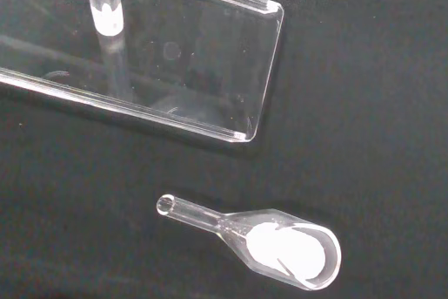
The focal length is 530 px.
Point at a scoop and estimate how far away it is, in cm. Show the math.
Position in the image: (289, 249)
Opposite edges: (158, 201), (338, 267)
Span in pixels = √((338 - 158)² + (267 - 201)²) = 192 px
Physical span ≈ 10.9 cm
Distance from the camera = focal length × physical span / span in pixels = 530 × 10.9 / 192 = 30.1 cm
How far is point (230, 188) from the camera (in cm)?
31.5
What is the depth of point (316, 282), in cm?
30.2
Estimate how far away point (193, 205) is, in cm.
30.7
